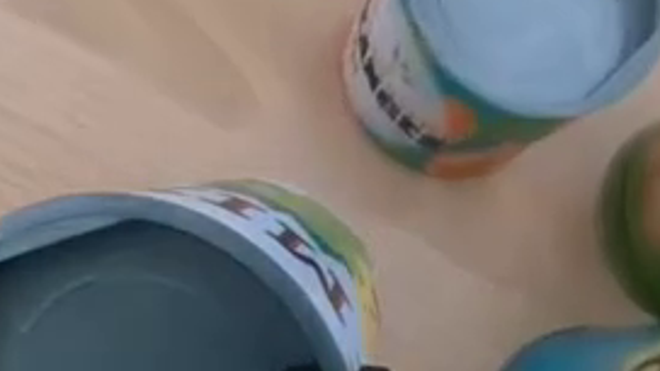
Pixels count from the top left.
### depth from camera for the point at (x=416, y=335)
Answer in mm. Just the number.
221

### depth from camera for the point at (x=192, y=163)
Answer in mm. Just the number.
218

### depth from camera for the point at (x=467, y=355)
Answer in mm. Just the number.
223

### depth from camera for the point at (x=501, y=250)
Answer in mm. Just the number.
233

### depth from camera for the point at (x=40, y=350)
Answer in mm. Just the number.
110

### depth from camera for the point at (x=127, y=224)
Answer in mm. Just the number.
110

